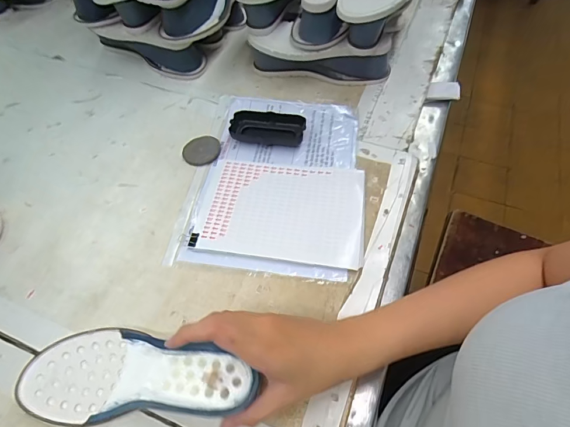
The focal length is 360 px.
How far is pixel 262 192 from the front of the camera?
49.4cm

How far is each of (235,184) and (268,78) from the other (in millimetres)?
247

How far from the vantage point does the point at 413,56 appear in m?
0.65

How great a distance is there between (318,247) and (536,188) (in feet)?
4.50

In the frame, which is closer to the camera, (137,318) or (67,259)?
(137,318)

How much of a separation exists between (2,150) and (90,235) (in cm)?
23.4

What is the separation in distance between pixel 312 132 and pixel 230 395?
1.260 ft

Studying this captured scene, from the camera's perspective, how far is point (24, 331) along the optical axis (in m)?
0.41

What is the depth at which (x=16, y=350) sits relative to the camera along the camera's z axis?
0.40m

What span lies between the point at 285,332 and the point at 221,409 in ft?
0.27

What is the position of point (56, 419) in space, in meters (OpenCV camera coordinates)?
(-0.218, 0.197, 0.345)

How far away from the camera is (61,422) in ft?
1.13

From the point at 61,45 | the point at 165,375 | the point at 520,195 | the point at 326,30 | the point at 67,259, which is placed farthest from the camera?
the point at 520,195

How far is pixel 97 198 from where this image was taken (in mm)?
503

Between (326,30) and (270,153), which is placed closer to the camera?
(270,153)

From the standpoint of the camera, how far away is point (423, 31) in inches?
27.73

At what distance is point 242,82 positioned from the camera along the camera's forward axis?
638mm

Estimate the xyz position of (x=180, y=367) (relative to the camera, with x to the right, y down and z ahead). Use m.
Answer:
(-0.099, 0.146, 0.341)

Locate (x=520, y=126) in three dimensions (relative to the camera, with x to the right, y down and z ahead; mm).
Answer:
(1037, -384, 1591)

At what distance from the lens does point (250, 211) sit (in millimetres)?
479

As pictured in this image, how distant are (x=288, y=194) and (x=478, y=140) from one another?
134.4cm

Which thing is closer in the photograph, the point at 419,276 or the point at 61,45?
the point at 61,45

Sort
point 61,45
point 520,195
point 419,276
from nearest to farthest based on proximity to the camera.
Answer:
1. point 61,45
2. point 419,276
3. point 520,195
